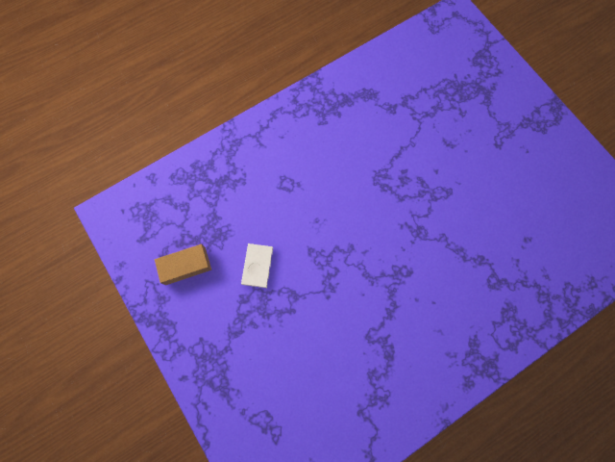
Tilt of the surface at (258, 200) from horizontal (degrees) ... 0
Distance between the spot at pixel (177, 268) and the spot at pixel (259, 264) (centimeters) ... 14.3
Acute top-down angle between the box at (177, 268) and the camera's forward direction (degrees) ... 70
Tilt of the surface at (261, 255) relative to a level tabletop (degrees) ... 0
